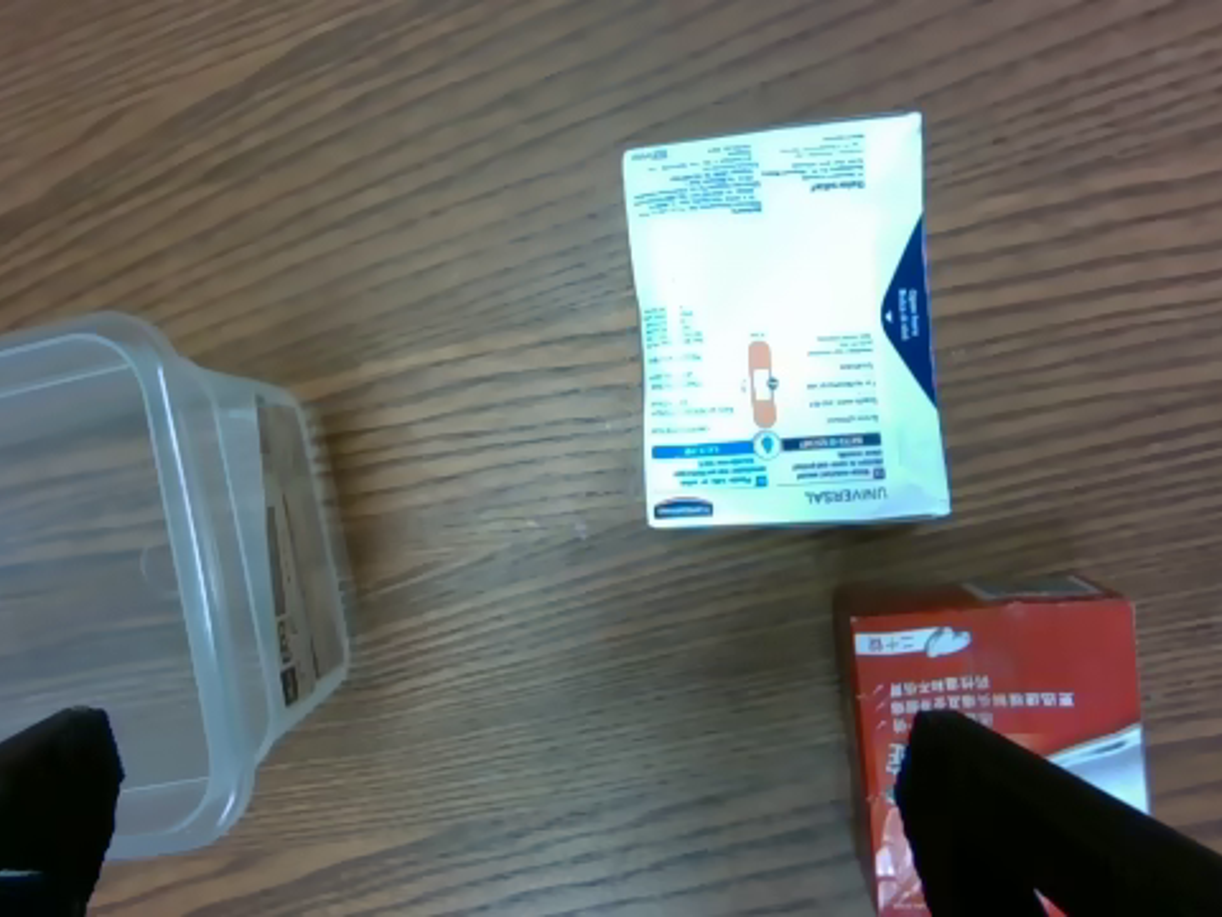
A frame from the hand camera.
Q1. For a 5 centimetres opening, is the white-and-blue box narrow enough?
A1. No

Q2. how long the white-and-blue box is? Round it. Write numbers in words.
A2. Eleven centimetres

